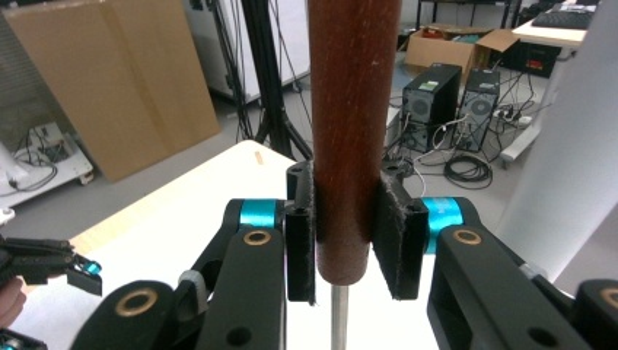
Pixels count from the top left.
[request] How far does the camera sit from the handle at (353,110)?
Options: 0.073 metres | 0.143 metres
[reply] 0.073 metres
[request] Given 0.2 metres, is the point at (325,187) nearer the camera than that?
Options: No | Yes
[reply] Yes
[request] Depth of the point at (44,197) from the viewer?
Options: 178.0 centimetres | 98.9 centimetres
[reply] 178.0 centimetres
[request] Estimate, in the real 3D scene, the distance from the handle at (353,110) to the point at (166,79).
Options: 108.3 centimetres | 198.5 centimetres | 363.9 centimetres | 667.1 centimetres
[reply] 198.5 centimetres
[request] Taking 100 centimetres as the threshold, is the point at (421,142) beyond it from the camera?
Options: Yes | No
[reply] Yes
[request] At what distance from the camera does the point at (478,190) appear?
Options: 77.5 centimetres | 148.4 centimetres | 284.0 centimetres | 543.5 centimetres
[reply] 148.4 centimetres
